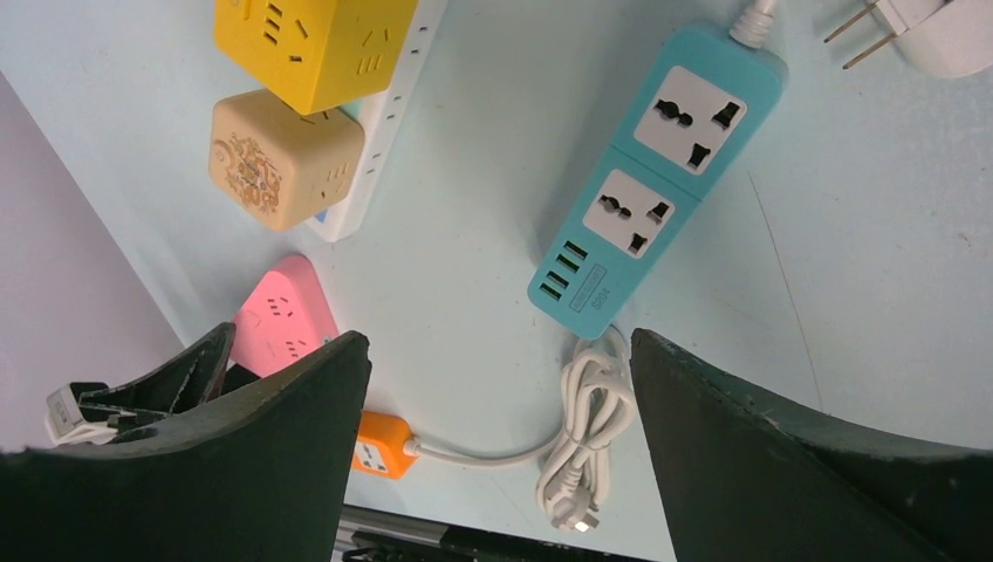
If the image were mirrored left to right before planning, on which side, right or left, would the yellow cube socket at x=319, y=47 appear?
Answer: Right
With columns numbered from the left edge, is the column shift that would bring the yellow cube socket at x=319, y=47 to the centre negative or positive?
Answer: Positive
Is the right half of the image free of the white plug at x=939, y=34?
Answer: No
